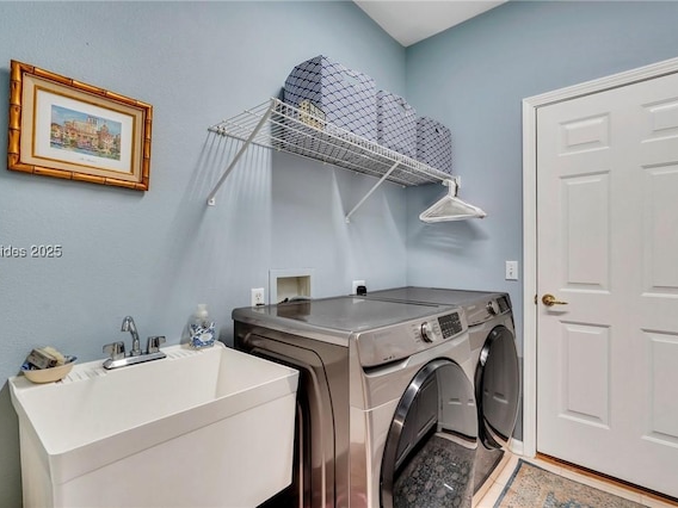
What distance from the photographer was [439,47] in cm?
247

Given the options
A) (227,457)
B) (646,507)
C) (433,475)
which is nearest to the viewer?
(227,457)

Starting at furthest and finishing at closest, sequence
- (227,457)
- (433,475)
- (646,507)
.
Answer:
1. (646,507)
2. (433,475)
3. (227,457)

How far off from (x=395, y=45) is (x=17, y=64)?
2366mm

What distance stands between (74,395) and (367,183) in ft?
6.12

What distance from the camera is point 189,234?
1.41m

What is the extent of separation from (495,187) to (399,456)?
1797mm

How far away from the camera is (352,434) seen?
1.01 meters

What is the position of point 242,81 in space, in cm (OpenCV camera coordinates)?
(-45, -82, 160)

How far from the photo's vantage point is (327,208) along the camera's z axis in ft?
6.64

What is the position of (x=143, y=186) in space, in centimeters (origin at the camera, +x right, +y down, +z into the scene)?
(-72, -25, 126)

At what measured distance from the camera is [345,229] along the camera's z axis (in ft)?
7.04

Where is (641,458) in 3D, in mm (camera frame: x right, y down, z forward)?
(1584, 1070, 1675)

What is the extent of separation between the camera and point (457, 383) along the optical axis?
130 cm

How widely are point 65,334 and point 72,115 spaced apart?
0.72 m

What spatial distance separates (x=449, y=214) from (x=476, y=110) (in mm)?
767

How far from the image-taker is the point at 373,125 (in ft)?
5.69

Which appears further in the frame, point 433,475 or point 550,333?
point 550,333

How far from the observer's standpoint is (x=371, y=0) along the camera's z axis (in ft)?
7.09

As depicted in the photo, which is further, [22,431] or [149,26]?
[149,26]

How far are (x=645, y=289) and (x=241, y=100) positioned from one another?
7.40 ft

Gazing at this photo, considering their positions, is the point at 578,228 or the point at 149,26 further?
the point at 578,228

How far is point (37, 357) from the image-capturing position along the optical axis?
992 millimetres
